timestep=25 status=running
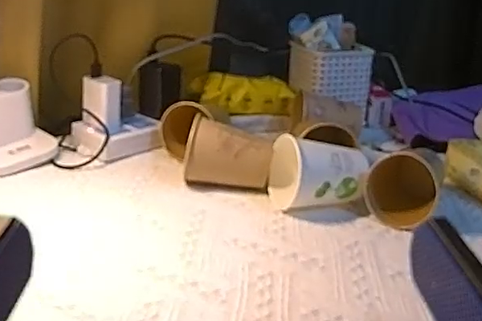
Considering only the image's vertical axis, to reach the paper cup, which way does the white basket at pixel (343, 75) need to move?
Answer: down
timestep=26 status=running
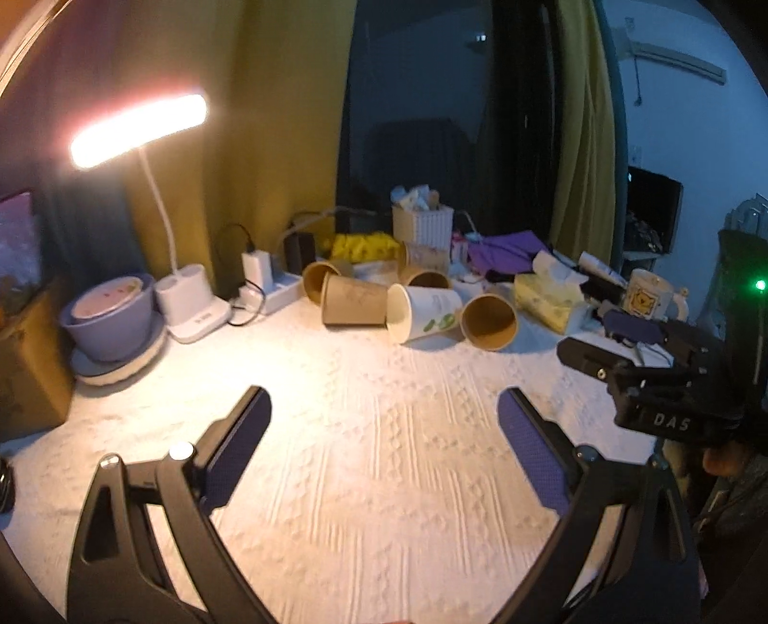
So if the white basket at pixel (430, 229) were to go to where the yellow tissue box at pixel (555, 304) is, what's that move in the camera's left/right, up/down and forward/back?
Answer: right: 0.158 meters, down: 0.150 meters and back: 0.173 meters
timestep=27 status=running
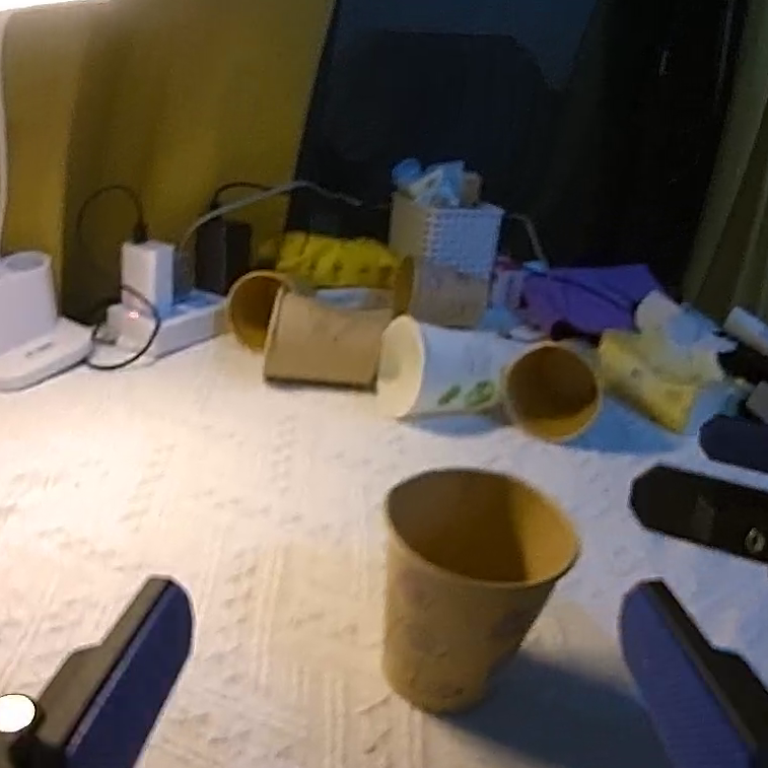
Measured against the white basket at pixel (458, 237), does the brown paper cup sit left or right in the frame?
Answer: left
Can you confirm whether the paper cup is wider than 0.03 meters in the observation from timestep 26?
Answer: yes
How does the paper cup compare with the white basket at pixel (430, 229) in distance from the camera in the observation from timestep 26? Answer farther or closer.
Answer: closer
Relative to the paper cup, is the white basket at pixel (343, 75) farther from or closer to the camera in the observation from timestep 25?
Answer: farther
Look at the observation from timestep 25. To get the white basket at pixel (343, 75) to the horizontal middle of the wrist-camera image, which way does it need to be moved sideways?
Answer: left
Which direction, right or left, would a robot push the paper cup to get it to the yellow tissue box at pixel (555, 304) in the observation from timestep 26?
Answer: right
